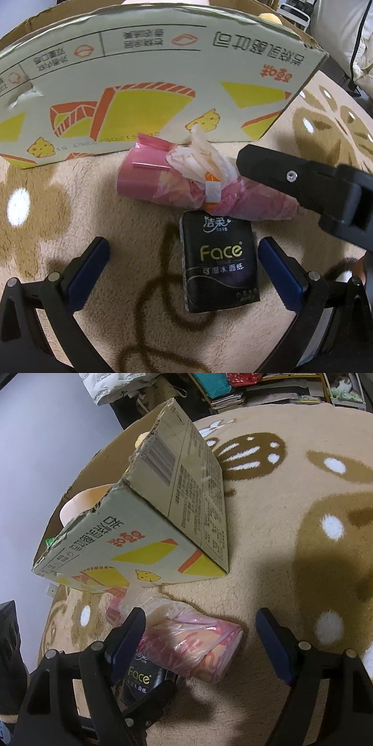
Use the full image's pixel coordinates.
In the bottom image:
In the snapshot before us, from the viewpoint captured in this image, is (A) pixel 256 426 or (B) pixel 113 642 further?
(A) pixel 256 426

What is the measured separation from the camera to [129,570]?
139 millimetres

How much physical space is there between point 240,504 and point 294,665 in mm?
148

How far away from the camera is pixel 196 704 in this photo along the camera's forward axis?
0.337 ft

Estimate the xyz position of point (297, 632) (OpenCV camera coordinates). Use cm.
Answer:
(7.1, 4.8, 9.1)

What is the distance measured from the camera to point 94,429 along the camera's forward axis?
32.86 inches

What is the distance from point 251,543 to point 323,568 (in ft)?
0.204

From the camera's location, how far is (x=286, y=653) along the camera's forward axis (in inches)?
2.26

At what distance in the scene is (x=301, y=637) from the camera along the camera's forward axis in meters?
0.088

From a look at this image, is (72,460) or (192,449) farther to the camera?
(72,460)

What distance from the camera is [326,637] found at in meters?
0.078

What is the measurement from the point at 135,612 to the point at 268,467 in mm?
189

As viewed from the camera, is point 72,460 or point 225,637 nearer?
point 225,637

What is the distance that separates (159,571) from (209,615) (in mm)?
52

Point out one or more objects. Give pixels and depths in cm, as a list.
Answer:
- black tissue pack (141, 681): 11.5 cm
- cardboard box (155, 533): 9.0 cm

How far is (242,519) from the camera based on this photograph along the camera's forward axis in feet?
0.505

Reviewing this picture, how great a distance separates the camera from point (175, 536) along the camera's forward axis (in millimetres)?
92

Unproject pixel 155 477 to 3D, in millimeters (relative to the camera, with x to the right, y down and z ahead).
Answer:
(-15, -38, 76)
